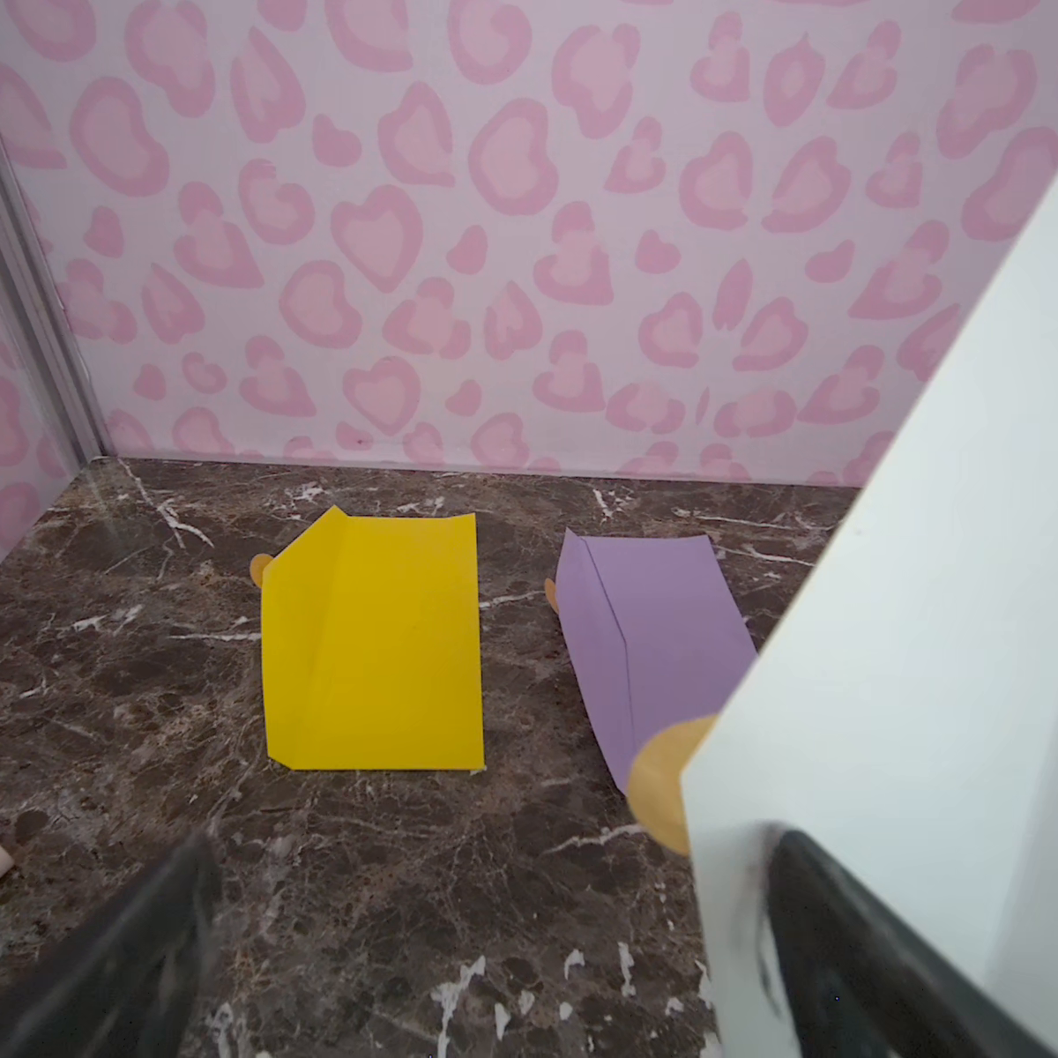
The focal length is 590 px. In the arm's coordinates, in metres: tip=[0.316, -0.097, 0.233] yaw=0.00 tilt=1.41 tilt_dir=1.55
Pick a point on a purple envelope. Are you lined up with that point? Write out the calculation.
Purple envelope: at (646, 642)
Where the gripper would land if lowered straight down: below the picture
Offset right in the picture ~ 0.135 m
Offset up in the picture ~ 0.248 m
Picture right, in the arm's axes = (cos(yaw), sin(yaw)) = (cos(0.00), sin(0.00)) = (1.000, 0.000)
Picture up, in the arm's axes = (-sin(yaw), cos(yaw)) = (0.000, 1.000)
Move = offset right * picture right + offset up * picture up = 0.135 * (1.000, 0.000) + 0.248 * (0.000, 1.000) = (0.135, 0.248) m
Goal = tip + move = (0.316, -0.097) + (0.135, 0.248) = (0.451, 0.151) m
Distance to move = sqrt(0.135**2 + 0.248**2) = 0.282 m
Lined up (within 0.02 m)? 0.282 >= 0.02, so no
